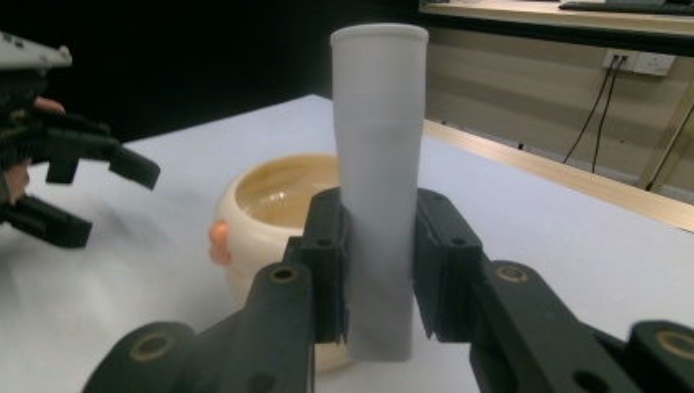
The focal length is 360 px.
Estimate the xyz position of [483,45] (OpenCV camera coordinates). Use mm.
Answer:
(589, -647, 1519)

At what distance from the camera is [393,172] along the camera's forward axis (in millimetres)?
89

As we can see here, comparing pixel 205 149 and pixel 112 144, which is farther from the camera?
pixel 205 149

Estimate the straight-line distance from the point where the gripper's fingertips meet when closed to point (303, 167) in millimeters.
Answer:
129

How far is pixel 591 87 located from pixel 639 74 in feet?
0.456

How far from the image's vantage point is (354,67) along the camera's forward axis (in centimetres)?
8.4

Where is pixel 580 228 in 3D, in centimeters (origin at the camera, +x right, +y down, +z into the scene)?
(21.0, 2.9, 31.8)

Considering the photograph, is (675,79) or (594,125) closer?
(675,79)

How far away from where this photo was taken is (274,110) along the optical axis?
58.8cm

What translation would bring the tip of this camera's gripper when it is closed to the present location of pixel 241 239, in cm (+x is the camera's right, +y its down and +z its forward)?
(-5.7, 1.3, 5.0)

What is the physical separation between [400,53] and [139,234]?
1.016 feet

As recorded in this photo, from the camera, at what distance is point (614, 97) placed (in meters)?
1.251

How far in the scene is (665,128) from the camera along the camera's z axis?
3.877 feet

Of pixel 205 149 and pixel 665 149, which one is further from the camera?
pixel 665 149

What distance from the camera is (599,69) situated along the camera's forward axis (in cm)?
125.7

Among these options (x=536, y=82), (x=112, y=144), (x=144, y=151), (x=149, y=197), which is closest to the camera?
(x=112, y=144)

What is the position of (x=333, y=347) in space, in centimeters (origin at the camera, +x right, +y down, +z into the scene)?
(-0.7, 8.2, 19.1)

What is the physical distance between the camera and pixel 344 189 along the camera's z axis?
0.094 m

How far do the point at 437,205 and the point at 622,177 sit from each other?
1.589 m

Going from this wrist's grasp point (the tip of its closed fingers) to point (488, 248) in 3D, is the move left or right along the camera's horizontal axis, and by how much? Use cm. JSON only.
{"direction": "right", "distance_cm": 11.0}

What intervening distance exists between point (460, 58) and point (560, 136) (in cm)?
54.8

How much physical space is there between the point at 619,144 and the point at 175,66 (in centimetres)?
145.8

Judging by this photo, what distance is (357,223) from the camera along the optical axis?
0.093m

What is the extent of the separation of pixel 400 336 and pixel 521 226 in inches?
10.45

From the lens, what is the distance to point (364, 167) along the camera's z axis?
3.50 inches

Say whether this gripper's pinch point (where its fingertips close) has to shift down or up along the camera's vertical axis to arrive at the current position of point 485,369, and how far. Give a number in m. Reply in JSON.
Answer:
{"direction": "down", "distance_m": 0.027}

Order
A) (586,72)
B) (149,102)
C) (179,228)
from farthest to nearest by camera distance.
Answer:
(586,72), (149,102), (179,228)
